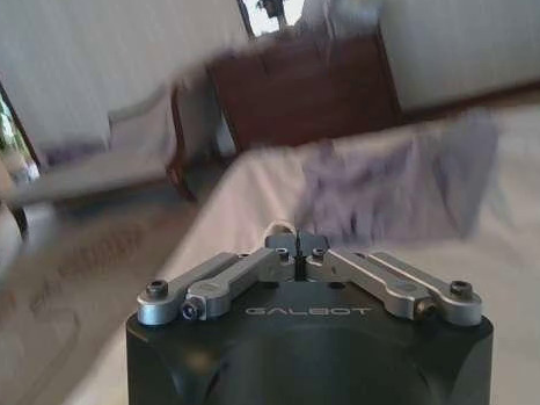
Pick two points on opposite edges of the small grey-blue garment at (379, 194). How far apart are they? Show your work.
Physical size ≈ 46.5 cm
Endpoints: (297, 213), (490, 169)
Size in the image = √((490 - 297)² + (213 - 169)²) = 198 px
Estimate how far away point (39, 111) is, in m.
4.076
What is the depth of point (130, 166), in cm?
315.6
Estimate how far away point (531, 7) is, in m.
2.930
